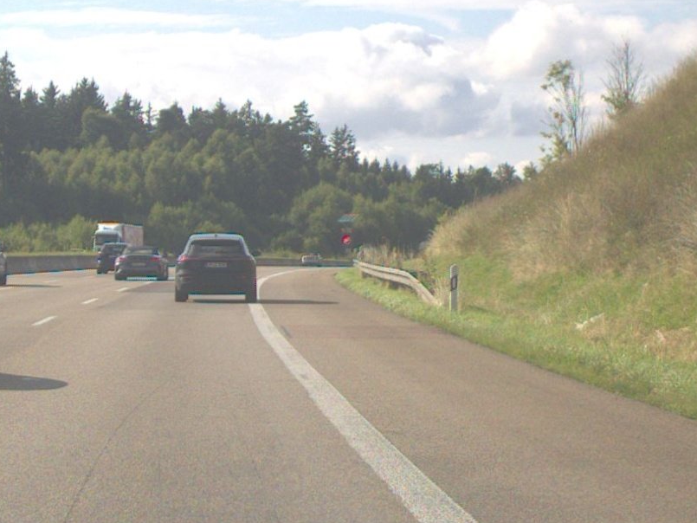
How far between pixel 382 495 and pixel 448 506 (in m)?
0.73

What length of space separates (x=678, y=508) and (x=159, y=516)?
304 cm

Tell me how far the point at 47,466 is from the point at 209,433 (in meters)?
3.46

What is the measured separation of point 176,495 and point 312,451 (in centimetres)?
346

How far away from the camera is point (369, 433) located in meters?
22.7

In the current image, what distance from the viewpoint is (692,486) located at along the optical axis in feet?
59.8

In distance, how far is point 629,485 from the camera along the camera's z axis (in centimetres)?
1828

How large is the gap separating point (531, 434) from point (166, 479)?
5.20 meters

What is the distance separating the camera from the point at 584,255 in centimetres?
6930

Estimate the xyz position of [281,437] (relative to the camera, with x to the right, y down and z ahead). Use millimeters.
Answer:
(-492, 1300, 21983)

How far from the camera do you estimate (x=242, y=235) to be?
68913 millimetres

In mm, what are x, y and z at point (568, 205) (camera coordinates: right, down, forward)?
(5420, -1374, 73764)

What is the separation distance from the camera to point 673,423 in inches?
943

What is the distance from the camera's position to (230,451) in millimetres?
20490

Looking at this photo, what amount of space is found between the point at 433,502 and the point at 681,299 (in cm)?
3102

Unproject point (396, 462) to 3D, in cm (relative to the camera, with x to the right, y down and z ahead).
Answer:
(32, 133, 1978)

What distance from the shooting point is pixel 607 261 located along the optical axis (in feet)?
209

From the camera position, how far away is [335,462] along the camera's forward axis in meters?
19.8
